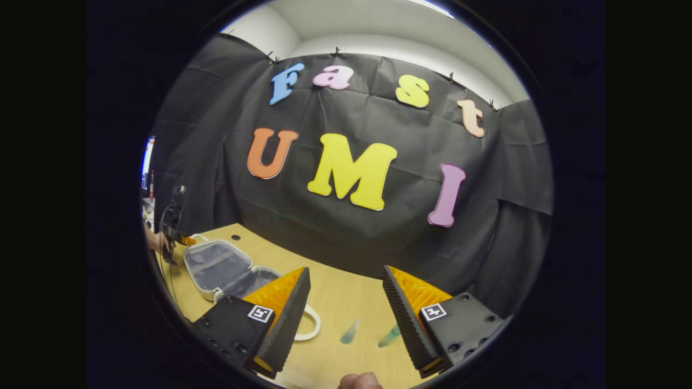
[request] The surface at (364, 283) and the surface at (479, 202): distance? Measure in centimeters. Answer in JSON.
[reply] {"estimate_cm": 77.6}
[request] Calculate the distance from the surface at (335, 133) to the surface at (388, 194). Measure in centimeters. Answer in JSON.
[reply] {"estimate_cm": 44.3}
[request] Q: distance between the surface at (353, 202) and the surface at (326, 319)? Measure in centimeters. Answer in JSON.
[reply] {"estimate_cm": 57.9}
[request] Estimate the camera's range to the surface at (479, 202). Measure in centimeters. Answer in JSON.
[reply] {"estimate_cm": 74.6}
